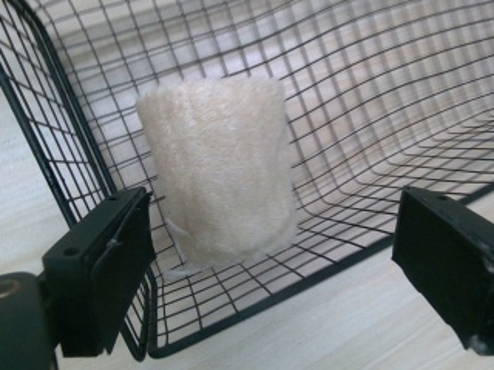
Q: Would you say the cream plush block at (215, 124) is wider than 29mm? Reply YES or NO.
A: YES
